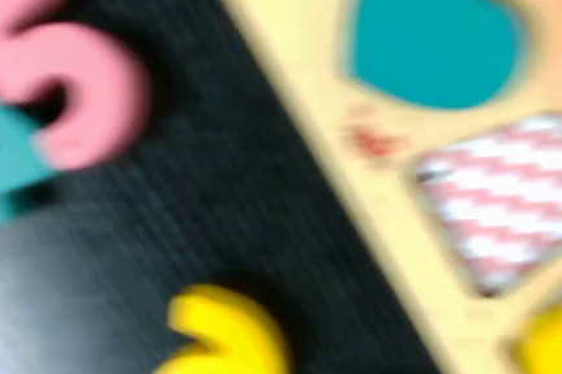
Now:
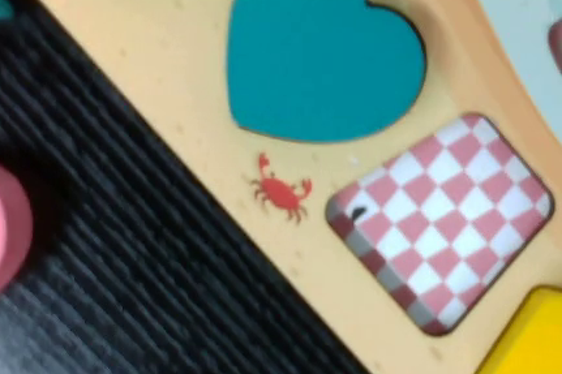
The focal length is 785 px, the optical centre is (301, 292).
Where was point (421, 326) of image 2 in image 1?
[469, 285]
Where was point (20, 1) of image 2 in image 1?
out of view
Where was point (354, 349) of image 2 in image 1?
[406, 288]
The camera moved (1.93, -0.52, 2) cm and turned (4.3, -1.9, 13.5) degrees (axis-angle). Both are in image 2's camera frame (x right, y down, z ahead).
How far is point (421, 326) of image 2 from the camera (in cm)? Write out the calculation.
In image 1: (469, 285)
Lens distortion: small
Without the rotation = (469, 285) rotated by (-4.3, 1.9, -13.5) degrees = (497, 301)
Shift in x = 497 - 421 = 76 px
Pixels from centre = 497 - 301 = 196 px
Depth = (focal length * move right - pixels from centre * move ahead) / shift = (785 * 1.93 - 196 * 2) / 76 = (1515.05 - 392) / 76 = 1123.05 / 76 = 14.8 cm
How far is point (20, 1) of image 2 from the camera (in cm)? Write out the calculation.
In image 1: out of view, so can't triangulate
Depth by eye ~ 14.9 cm
